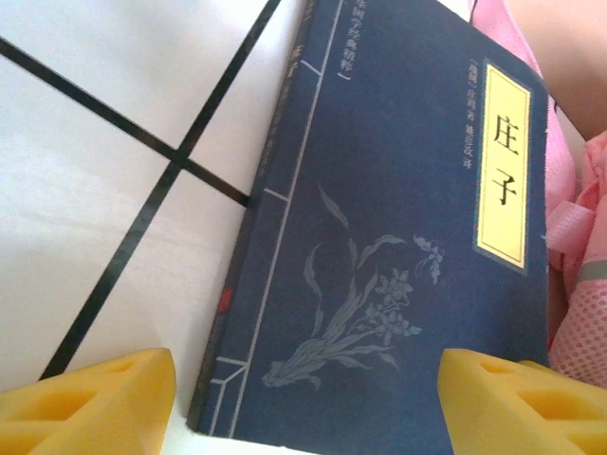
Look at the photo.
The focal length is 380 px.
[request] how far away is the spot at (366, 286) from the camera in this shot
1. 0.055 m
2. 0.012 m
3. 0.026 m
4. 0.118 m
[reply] 4
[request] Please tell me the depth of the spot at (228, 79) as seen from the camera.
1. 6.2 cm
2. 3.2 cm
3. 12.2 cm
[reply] 3
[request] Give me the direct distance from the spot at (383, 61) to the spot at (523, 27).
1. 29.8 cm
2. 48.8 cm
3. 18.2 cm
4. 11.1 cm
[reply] 3
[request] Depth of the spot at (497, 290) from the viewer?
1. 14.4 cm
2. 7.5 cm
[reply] 1
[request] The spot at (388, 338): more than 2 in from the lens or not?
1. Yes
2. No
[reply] 1
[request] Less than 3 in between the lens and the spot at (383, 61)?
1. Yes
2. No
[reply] 2
